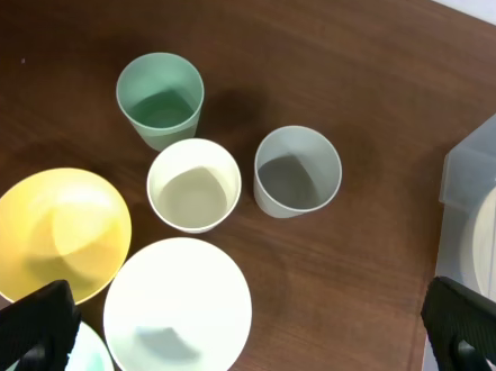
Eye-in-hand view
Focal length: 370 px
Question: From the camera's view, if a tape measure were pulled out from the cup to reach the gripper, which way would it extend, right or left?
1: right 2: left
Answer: 2

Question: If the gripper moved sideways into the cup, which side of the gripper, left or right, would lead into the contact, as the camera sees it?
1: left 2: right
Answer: 2

